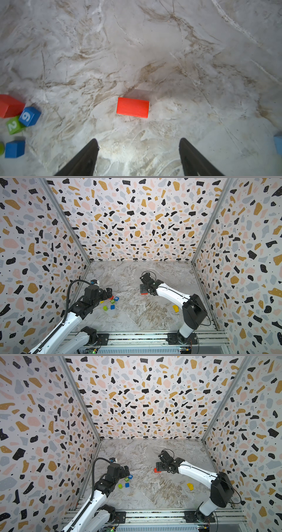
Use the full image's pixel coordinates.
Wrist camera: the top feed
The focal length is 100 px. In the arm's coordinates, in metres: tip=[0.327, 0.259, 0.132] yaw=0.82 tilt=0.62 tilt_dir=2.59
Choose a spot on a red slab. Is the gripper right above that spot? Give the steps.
Red slab: pixel (132, 107)
Where the gripper would land: (145, 120)
Error right in the image ≈ -0.022 m
Error up in the image ≈ 0.028 m
Image right, in the arm's axes = (cos(yaw), sin(yaw)) = (cos(0.82), sin(0.82)) = (0.682, 0.731)
Image up, in the arm's axes = (-sin(yaw), cos(yaw)) = (-0.731, 0.682)
Move = error right × image right + error up × image up = -0.022 × (0.682, 0.731) + 0.028 × (-0.731, 0.682) = (-0.035, 0.003) m
New position = tip + move = (0.327, 0.259) + (-0.035, 0.003) = (0.292, 0.262) m
Distance to move = √((-0.035)² + 0.003²) = 0.035 m
Lined up (within 0.02 m)? 0.035 ≥ 0.02, so no
